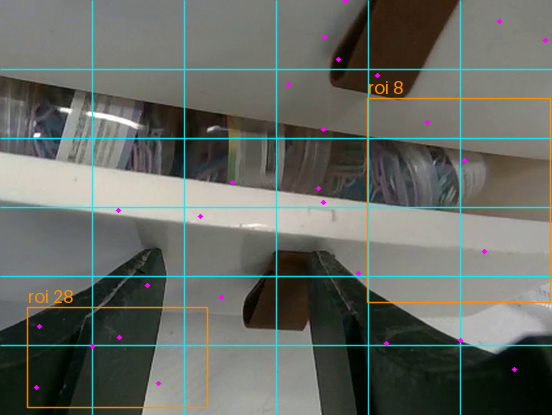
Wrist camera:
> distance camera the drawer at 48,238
Relative to the camera, the drawer at 48,238 sits at a depth of 135 mm.
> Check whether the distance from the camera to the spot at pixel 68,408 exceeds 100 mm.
No.
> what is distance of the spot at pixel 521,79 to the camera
The spot at pixel 521,79 appears at a camera distance of 151 mm.
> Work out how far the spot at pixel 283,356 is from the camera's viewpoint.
The range from the camera to the spot at pixel 283,356 is 281 mm.
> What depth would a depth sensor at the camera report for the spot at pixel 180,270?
The depth of the spot at pixel 180,270 is 159 mm.
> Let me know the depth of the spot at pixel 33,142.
In this image, the depth of the spot at pixel 33,142 is roughly 144 mm.
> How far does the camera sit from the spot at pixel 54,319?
The depth of the spot at pixel 54,319 is 88 mm.
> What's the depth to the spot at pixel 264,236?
The camera's distance to the spot at pixel 264,236 comes out to 140 mm.
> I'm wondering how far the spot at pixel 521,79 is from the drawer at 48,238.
The 3D distance between the drawer at 48,238 and the spot at pixel 521,79 comes to 147 mm.
